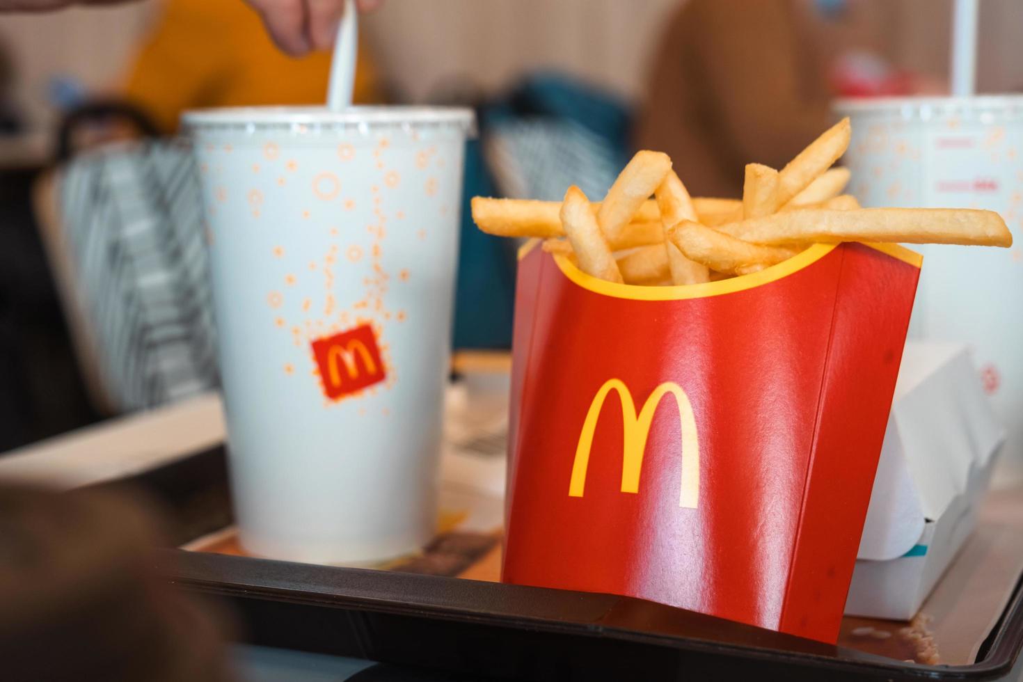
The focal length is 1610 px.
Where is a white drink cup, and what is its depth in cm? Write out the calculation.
Pixel: (333, 319)
Edge pixels: (330, 113), (337, 561)
Apparent size = sqrt((337 - 330)**2 + (561 - 113)**2) = 448 px
Real size ~ 14.7 cm
Distance from the camera = focal length * real size / apparent size = 1610 * 14.7 / 448 = 52.8 cm
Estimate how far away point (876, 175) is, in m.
0.614
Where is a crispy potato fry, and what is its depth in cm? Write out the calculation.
Pixel: (877, 227)
Edge pixels: (722, 227), (1005, 227)
Apparent size = 1005 - 722 = 283 px
Real size ~ 7.4 cm
Distance from the camera = focal length * real size / apparent size = 1610 * 7.4 / 283 = 42.1 cm
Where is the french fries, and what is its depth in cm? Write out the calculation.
Pixel: (725, 225)
Edge pixels: (480, 225), (999, 217)
Apparent size = sqrt((999 - 480)**2 + (225 - 217)**2) = 519 px
Real size ~ 14.4 cm
Distance from the camera = focal length * real size / apparent size = 1610 * 14.4 / 519 = 44.7 cm
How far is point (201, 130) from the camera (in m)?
0.520
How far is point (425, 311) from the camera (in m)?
0.540
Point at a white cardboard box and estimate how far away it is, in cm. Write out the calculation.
Pixel: (925, 481)
Edge pixels: (886, 616), (962, 346)
Apparent size = sqrt((962 - 886)**2 + (616 - 346)**2) = 280 px
Real size ~ 8.3 cm
Distance from the camera = focal length * real size / apparent size = 1610 * 8.3 / 280 = 47.7 cm
